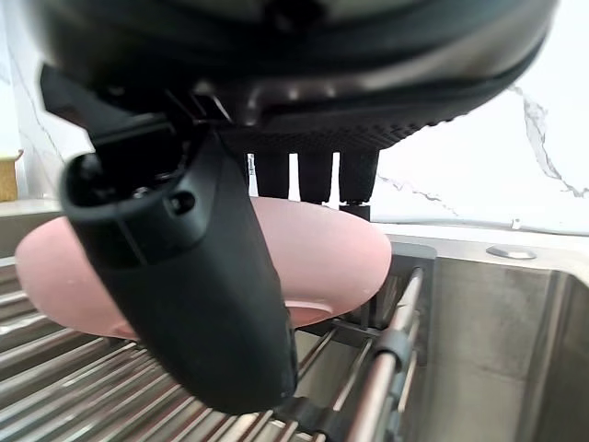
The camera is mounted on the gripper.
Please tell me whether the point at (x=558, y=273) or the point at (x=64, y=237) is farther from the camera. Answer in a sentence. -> That's the point at (x=558, y=273).
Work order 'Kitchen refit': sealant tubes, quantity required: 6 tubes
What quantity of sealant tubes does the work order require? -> The work order requires 6 tubes of sealant.
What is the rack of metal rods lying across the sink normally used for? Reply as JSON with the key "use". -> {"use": "draining and drying washed dishes"}
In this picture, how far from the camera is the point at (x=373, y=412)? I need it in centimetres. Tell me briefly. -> 8.4 centimeters, roughly.
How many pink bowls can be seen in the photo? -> Just one
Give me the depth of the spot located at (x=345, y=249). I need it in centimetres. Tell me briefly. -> Maybe 9.4 centimeters.
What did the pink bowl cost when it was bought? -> Can't tell from the photo
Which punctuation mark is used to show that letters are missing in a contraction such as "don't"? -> An apostrophe shows where letters have been left out.
